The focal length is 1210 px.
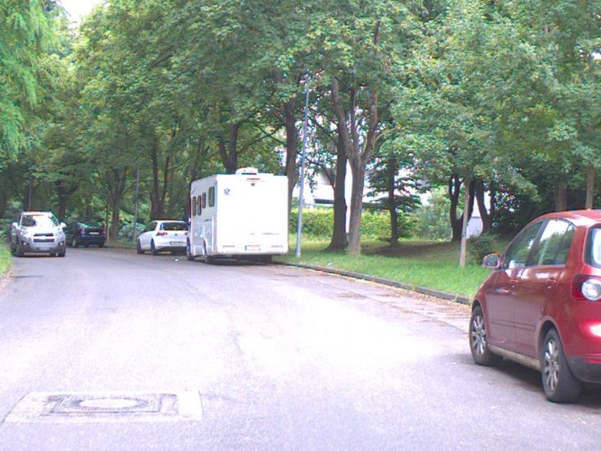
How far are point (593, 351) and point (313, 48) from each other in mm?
24789

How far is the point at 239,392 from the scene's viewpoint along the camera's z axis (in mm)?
9993

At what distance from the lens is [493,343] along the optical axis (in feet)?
39.7

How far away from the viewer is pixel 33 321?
1697cm

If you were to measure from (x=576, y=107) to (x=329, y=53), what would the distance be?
12.9 meters

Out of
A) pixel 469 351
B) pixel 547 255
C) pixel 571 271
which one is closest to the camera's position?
pixel 571 271

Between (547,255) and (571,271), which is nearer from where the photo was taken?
(571,271)

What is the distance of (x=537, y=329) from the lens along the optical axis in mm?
10348

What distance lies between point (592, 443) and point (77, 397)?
4080mm

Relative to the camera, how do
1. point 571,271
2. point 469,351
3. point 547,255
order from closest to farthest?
1. point 571,271
2. point 547,255
3. point 469,351

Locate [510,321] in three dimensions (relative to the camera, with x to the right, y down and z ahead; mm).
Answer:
(2033, 883, 11603)

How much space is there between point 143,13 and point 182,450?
37.8 metres

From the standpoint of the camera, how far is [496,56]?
20.6 metres

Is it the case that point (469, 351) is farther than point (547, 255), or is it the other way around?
point (469, 351)

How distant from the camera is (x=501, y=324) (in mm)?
11754

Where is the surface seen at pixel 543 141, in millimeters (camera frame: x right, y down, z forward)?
(4643, -1529, 22801)

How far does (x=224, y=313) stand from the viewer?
1849 centimetres

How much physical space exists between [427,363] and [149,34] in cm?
3384

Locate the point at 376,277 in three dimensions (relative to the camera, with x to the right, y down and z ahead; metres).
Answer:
(1.83, 1.17, 28.92)

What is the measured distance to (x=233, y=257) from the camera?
134 ft

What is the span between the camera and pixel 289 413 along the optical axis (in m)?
8.94

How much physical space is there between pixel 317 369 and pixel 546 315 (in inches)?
96.6
